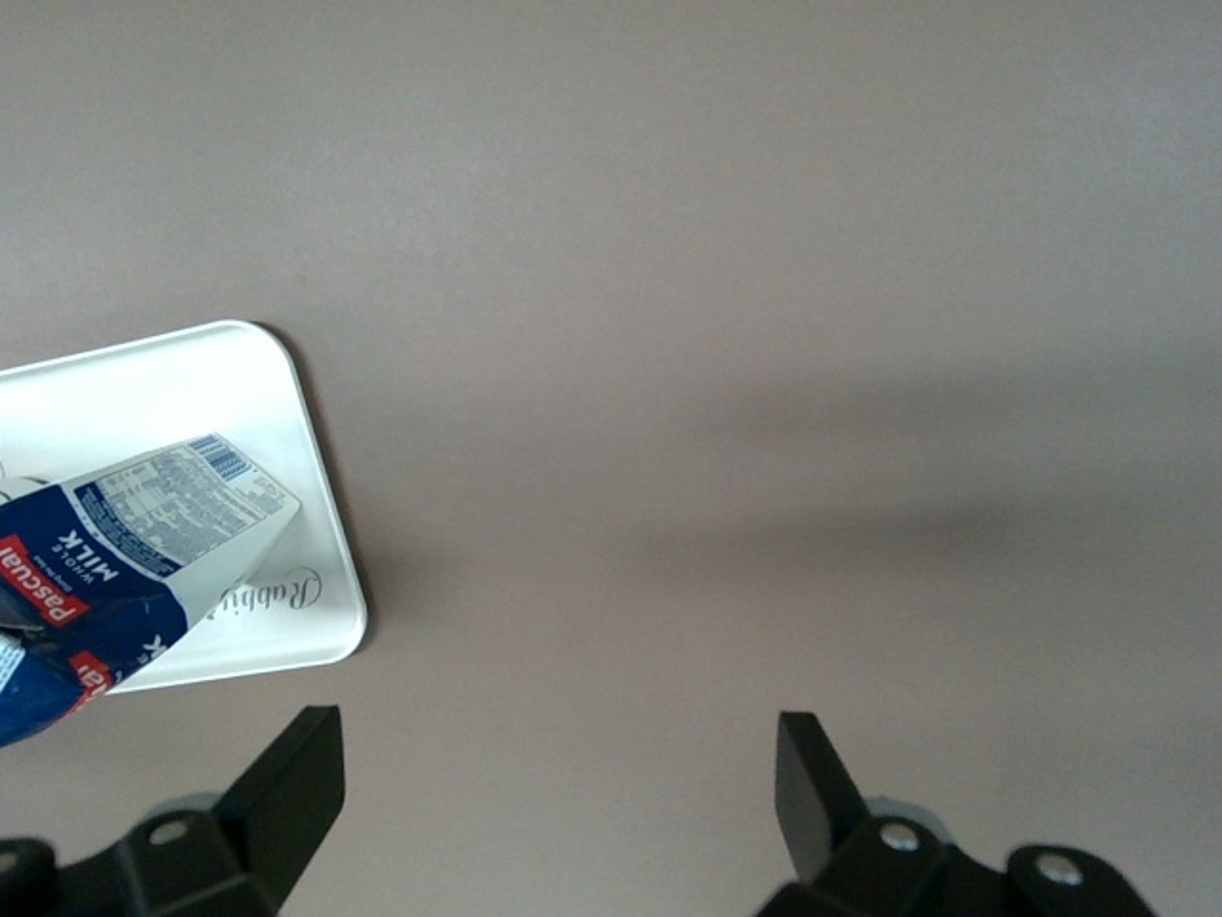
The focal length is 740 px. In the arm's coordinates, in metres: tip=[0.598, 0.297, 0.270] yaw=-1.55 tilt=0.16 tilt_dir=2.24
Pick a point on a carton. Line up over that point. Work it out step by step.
Carton: pixel (125, 553)
Spot straight below the gripper: (650, 466)
Offset right in the picture ≈ -0.249 m
Offset up in the picture ≈ -0.024 m
Picture right, in the arm's axes = (cos(yaw), sin(yaw)) = (cos(-1.55), sin(-1.55)) = (0.021, -1.000)
Picture up, in the arm's axes = (-sin(yaw), cos(yaw)) = (1.000, 0.021)
Move = offset right · picture right + offset up · picture up = -0.249 · (0.021, -1.000) + (-0.024) · (1.000, 0.021) = (-0.029, 0.248) m
Target = tip + move = (0.598, 0.297) + (-0.029, 0.248) = (0.569, 0.545) m
Length of the move = √((-0.029)² + 0.248²) = 0.250 m
Already lined up (within 0.02 m)? 0.250 ≥ 0.02, so no
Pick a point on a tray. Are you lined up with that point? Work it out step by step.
Tray: pixel (83, 411)
Spot straight below the gripper: (650, 466)
Offset right in the picture ≈ -0.357 m
Offset up in the picture ≈ 0.030 m
Picture right, in the arm's axes = (cos(yaw), sin(yaw)) = (cos(-1.55), sin(-1.55)) = (0.021, -1.000)
Picture up, in the arm's axes = (-sin(yaw), cos(yaw)) = (1.000, 0.021)
Move = offset right · picture right + offset up · picture up = -0.357 · (0.021, -1.000) + 0.030 · (1.000, 0.021) = (0.023, 0.358) m
Target = tip + move = (0.598, 0.297) + (0.023, 0.358) = (0.621, 0.655) m
Length of the move = √(0.023² + 0.358²) = 0.359 m
Lined up (within 0.02 m)? 0.359 ≥ 0.02, so no
